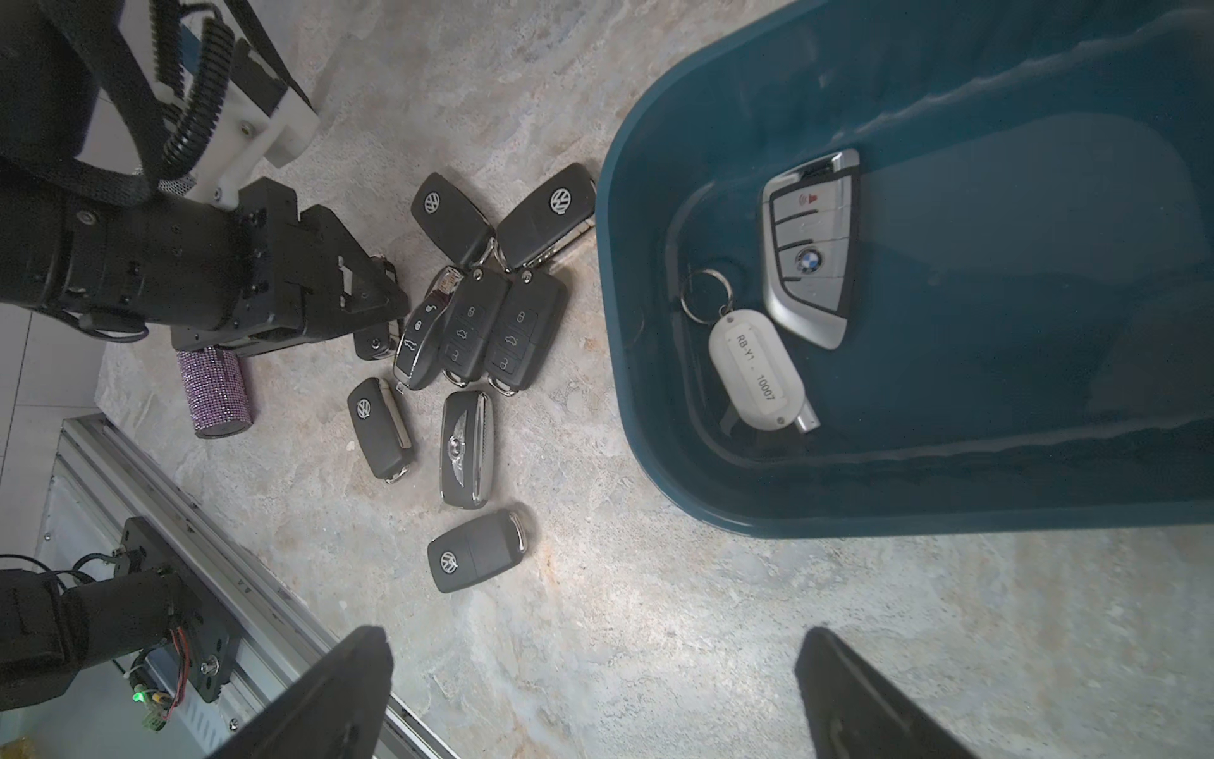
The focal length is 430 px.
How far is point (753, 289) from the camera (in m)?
0.21
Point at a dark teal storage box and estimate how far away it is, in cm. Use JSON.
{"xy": [611, 275], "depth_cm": 16.9}
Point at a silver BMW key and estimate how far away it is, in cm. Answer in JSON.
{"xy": [813, 248], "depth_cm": 18.6}
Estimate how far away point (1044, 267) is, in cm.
16.4
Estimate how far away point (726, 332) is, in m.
0.20
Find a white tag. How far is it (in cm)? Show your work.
Location: (757, 370)
Edge pixels: (729, 312), (783, 427)
Apparent size = √((783 − 729)² + (427 − 312)²) = 127 px
True size ≈ 5.5 cm
Depth = focal length × true size ÷ apparent size = 430 × 5.5 ÷ 127 = 18.6 cm
